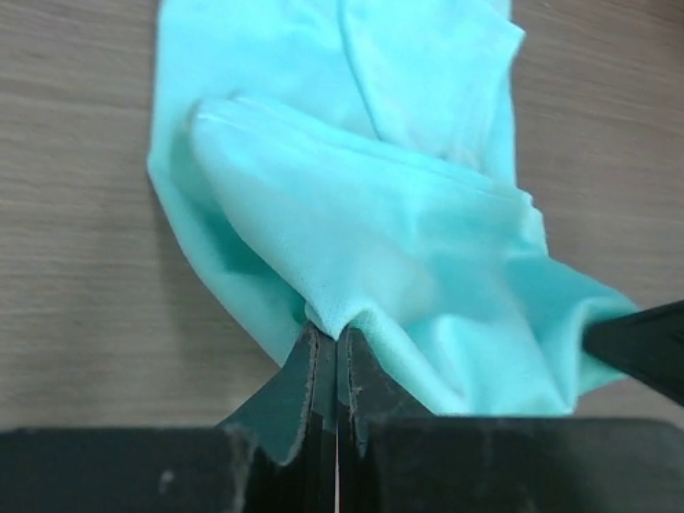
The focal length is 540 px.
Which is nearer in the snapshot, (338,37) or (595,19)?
(338,37)

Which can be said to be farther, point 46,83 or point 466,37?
point 466,37

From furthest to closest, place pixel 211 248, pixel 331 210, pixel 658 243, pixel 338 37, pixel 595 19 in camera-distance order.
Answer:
pixel 595 19 → pixel 658 243 → pixel 338 37 → pixel 331 210 → pixel 211 248

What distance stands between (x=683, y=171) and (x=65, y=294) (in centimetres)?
46.4

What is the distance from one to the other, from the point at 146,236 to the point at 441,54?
21.4cm

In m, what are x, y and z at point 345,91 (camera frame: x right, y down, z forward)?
(0.002, -0.096, 0.319)

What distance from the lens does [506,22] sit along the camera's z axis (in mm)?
366

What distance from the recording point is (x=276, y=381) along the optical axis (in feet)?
0.332

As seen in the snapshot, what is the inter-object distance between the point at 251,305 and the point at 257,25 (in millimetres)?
167

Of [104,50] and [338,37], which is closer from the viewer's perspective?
[104,50]

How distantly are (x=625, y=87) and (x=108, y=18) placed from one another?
386 mm

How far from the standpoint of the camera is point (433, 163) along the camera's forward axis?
0.314m

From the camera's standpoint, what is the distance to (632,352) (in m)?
0.221

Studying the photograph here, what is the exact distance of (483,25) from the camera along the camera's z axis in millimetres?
359

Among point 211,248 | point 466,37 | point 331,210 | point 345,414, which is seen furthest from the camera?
point 466,37

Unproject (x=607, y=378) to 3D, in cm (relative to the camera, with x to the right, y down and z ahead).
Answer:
(11.7, 5.4, 23.3)

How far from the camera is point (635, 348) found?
0.724ft

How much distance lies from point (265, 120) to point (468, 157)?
0.129 m

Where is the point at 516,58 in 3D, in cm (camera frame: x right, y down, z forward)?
(12.7, -14.4, 39.8)

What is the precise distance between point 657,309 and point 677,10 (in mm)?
420

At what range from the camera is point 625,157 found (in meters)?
0.421

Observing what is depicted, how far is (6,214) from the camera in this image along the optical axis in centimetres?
24.2

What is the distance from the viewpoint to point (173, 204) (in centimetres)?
26.7
